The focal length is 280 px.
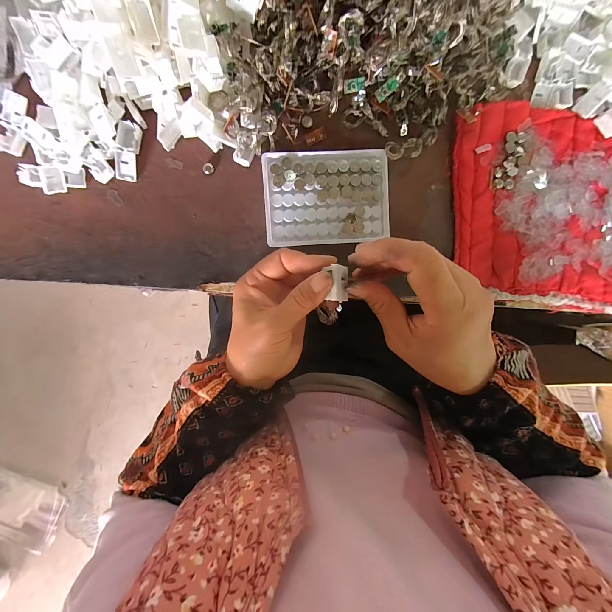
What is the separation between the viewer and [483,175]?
0.305 meters

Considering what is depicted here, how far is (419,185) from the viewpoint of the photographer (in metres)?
0.310

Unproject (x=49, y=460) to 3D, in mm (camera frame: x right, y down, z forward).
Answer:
(-1005, 606, 1080)

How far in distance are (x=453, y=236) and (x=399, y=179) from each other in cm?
8.9

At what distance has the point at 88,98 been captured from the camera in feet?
0.831

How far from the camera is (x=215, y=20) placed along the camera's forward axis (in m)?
0.240

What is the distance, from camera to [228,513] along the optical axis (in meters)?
0.191

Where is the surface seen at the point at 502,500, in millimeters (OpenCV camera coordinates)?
(132, 131, 185)

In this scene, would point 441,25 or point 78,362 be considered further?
point 78,362

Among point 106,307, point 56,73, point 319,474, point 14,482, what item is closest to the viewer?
point 319,474

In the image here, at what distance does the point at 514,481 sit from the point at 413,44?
0.383 m

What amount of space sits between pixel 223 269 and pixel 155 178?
4.61 inches

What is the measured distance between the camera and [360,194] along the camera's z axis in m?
0.287

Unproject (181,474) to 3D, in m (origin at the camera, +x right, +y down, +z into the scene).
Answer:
(-0.112, 0.152, 0.248)

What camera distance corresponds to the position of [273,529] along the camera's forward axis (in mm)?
176

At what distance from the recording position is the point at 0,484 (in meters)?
1.091

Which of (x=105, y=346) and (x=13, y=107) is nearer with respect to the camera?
(x=13, y=107)

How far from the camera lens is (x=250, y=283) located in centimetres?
22.0

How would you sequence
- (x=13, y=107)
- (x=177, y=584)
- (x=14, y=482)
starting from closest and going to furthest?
(x=177, y=584) < (x=13, y=107) < (x=14, y=482)

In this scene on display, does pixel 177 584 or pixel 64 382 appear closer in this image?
pixel 177 584

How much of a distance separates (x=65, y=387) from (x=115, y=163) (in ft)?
3.626

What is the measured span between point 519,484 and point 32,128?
0.522 metres

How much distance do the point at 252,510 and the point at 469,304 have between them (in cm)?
19.3
